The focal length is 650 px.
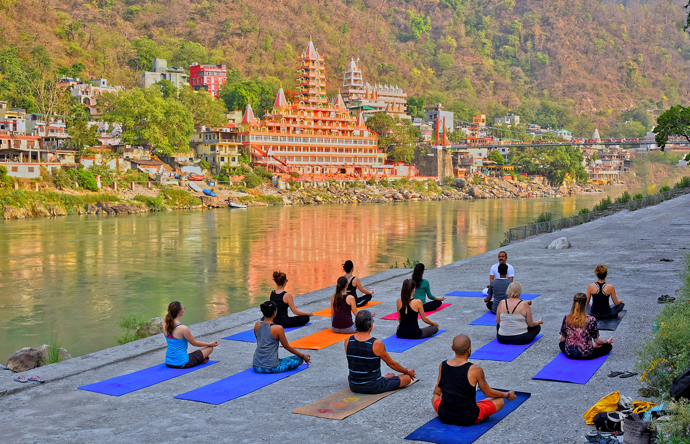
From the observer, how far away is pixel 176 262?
1069 inches

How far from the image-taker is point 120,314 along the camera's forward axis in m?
17.4

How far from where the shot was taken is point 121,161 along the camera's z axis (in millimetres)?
61969

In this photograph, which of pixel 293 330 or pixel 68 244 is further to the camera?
pixel 68 244

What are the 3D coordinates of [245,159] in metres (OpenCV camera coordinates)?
(-11.29, -7.10, 74.12)

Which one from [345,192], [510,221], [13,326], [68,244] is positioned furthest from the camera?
[345,192]

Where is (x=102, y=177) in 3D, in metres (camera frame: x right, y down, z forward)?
(-21.38, -3.92, 57.81)

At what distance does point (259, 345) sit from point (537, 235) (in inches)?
736

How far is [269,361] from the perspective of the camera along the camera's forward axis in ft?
25.6

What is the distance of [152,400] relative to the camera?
273 inches

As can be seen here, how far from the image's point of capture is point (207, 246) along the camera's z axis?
32.2 m

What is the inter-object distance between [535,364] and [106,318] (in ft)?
40.3

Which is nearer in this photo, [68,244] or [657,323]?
[657,323]

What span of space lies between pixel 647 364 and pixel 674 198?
128 ft

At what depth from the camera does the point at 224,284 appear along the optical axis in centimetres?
2188

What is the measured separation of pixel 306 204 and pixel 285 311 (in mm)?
58543

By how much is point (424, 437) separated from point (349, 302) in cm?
397

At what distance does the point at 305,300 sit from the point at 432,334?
406 cm

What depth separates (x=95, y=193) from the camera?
54.8 meters

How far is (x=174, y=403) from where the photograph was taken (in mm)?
6844

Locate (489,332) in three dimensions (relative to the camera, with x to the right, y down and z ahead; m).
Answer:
(2.13, 1.62, 9.62)

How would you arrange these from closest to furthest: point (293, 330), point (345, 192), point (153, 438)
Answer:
point (153, 438) < point (293, 330) < point (345, 192)
